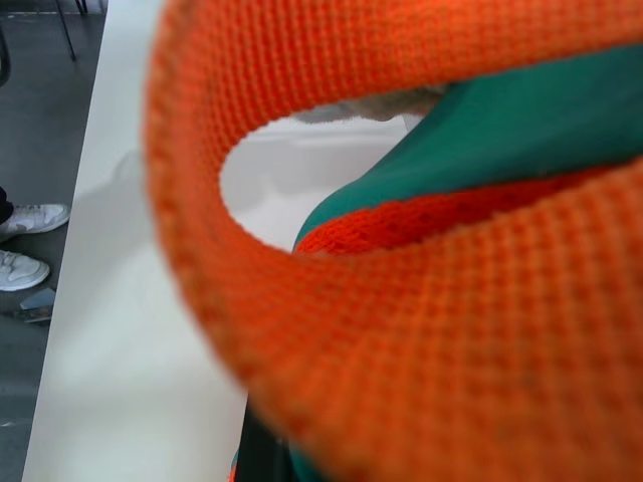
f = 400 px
- When you look at this photo, can you tell me which of the two, the orange strap at pixel (422,332) or the spot at pixel (140,325), is positioned farther away from the camera that took it?
= spot at pixel (140,325)
- What's the range from the camera to the spot at pixel (447,331), in m?
= 0.059
- What's the range from the camera to the spot at pixel (532,325), in m?
= 0.055
- What distance is the spot at pixel (438,32) from the camera at, in m?
= 0.069
- How far from the camera would you say the spot at pixel (519,259) is, in m?
= 0.060
